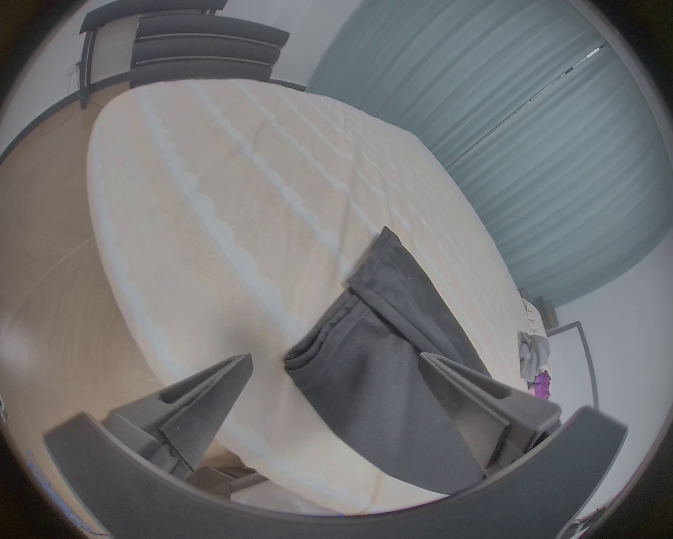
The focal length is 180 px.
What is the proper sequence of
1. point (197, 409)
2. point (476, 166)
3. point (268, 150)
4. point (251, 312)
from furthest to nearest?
point (476, 166) → point (268, 150) → point (251, 312) → point (197, 409)

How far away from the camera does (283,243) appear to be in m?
0.143

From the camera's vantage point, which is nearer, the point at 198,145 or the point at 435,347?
the point at 198,145

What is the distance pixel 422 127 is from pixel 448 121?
22.7cm

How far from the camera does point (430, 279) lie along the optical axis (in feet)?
0.825

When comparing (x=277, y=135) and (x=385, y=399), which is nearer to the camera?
(x=385, y=399)

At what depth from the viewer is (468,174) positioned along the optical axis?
1.148 metres

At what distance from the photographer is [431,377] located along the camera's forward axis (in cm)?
7.7

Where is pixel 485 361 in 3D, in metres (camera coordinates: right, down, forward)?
(0.287, 0.177, 0.264)

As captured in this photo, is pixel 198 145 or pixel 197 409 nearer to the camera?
pixel 197 409

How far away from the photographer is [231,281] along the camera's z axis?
0.363 ft

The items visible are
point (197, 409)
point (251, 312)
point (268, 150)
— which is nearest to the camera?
point (197, 409)

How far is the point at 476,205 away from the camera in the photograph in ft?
3.994

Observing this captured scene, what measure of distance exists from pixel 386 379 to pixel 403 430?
55mm

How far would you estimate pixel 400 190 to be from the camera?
328mm

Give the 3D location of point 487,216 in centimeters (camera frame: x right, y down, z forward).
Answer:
(125.1, -44.1, 120.5)

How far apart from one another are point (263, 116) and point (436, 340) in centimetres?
37.6

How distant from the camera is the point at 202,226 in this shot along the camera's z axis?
4.41 inches

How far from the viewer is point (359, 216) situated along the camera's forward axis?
0.215 m

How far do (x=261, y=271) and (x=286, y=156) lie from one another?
15.2 cm

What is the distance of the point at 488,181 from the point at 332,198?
160.6 centimetres

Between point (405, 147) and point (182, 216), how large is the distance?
2.419 ft

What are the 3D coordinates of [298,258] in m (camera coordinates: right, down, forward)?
(-0.031, -0.010, 0.146)
